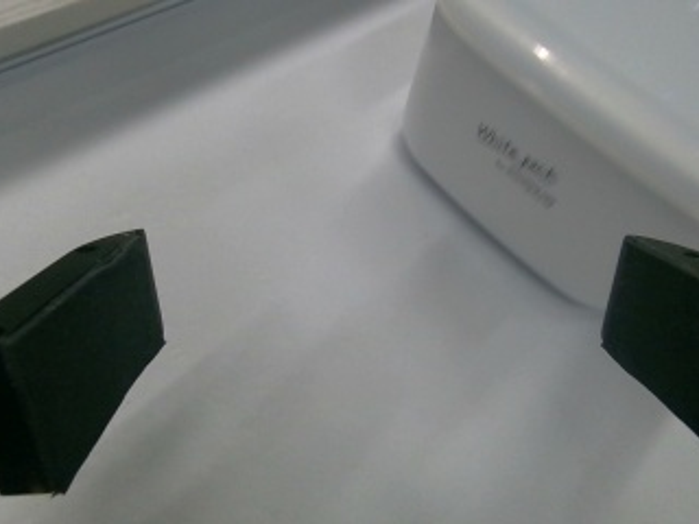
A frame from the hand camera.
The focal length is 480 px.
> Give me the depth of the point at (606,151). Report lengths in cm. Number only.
10.8
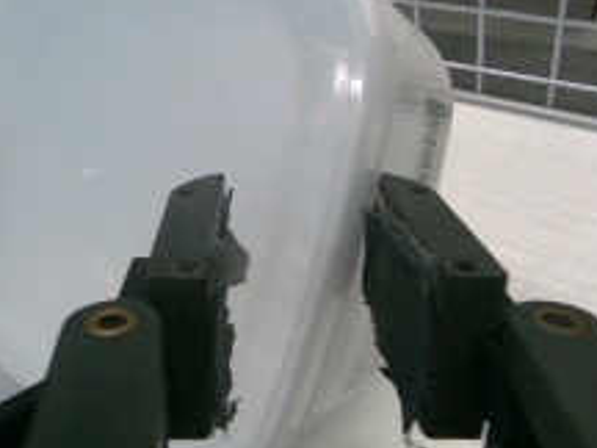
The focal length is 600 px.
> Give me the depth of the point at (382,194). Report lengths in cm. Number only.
11.6
